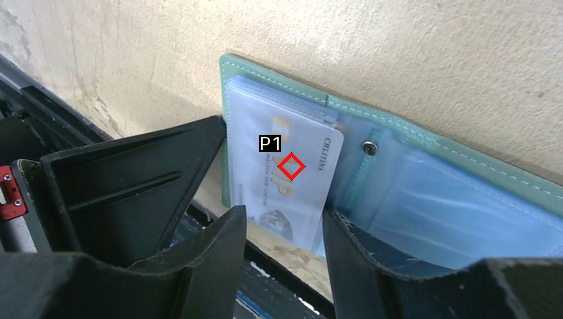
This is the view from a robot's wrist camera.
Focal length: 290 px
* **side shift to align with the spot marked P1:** Right 0.4 cm
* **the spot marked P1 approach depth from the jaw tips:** 1.1 cm
